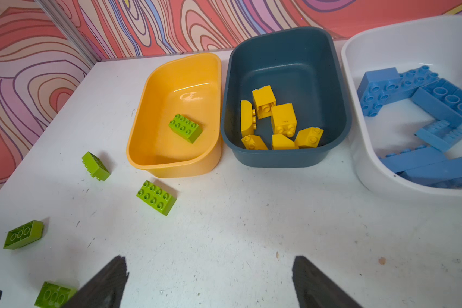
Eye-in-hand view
Rotating the image by a half turn, which half holds the white container at x=419, y=38, left or right?
A) right
B) left
B
If you faced the camera, which of your ears, left or right, would be farther from the white container at x=419, y=38?
A) left
B) right
B
